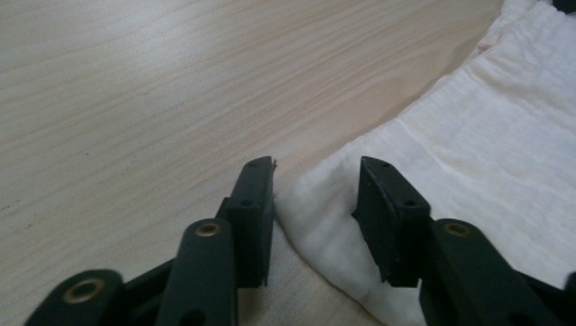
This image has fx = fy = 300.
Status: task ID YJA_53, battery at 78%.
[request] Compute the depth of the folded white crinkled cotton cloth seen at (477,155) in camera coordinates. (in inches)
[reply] About 5.4 inches.
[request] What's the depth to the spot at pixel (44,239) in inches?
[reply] About 3.8 inches.
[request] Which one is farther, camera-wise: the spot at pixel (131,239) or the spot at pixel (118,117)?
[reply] The spot at pixel (118,117).
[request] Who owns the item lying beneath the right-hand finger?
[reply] I can't tell who owns it from the photo.
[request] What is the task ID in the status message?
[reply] The task ID is YJA_53.
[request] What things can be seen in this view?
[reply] A white cloth, a light wood-grain surface and the black fingers of a gripper are in view.
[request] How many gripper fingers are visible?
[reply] Two.
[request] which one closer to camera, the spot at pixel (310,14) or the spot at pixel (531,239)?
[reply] The spot at pixel (531,239).
